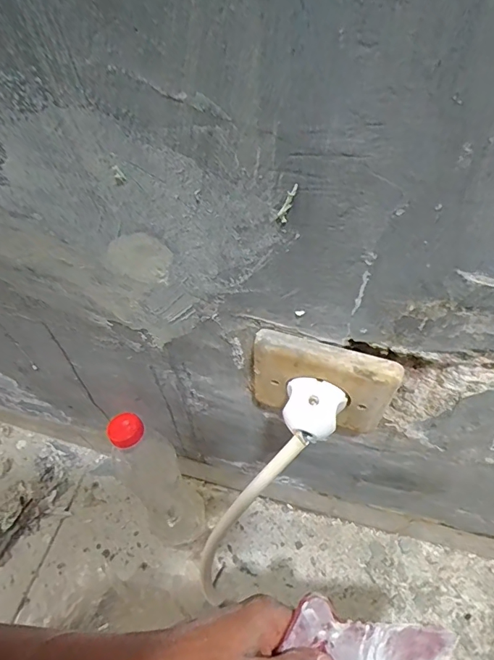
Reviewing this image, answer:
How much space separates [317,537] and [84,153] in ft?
1.70

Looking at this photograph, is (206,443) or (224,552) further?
(224,552)

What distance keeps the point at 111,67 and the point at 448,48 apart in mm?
99

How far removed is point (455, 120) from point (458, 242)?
0.05 m

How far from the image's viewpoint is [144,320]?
27.8cm

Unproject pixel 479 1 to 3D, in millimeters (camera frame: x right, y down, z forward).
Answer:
(54, -76, 103)

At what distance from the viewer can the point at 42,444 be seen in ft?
2.01

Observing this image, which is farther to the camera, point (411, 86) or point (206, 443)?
point (206, 443)

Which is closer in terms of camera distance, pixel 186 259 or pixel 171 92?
pixel 171 92

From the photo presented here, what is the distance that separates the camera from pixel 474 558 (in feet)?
1.74

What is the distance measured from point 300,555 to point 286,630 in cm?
21.5

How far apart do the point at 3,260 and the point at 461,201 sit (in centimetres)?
24.7

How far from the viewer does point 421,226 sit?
0.16 metres

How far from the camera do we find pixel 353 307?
0.682ft

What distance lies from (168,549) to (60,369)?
28.3 cm

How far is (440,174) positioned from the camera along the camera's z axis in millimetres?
141

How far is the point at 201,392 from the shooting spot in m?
0.34

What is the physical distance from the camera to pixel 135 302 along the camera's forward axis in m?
0.26

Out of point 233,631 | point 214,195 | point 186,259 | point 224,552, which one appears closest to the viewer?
point 214,195

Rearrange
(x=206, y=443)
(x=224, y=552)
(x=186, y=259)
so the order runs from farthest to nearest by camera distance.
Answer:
(x=224, y=552), (x=206, y=443), (x=186, y=259)

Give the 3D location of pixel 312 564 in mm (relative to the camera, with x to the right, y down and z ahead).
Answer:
(78, 280, 531)

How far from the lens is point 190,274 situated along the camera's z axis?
0.22 metres

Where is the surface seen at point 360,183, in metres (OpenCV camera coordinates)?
(0.039, -0.050, 0.153)
